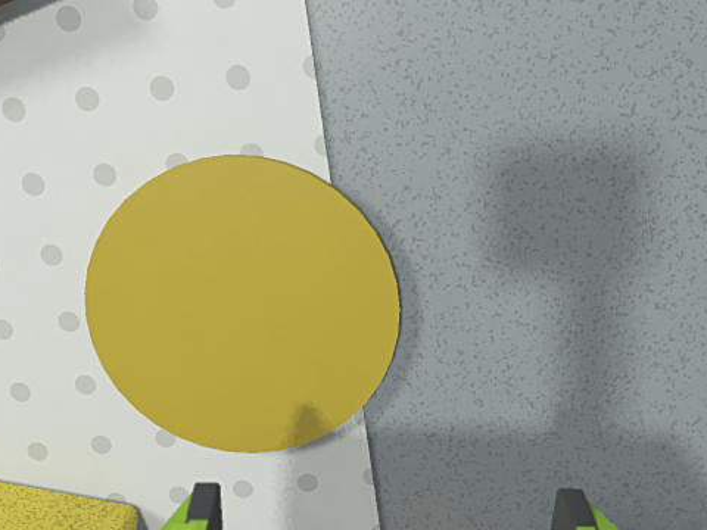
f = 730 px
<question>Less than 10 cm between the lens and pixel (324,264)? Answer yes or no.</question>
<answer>no</answer>
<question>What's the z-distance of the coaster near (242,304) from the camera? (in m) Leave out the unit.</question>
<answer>0.21</answer>
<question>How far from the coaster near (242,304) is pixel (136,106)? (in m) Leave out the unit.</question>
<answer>0.06</answer>
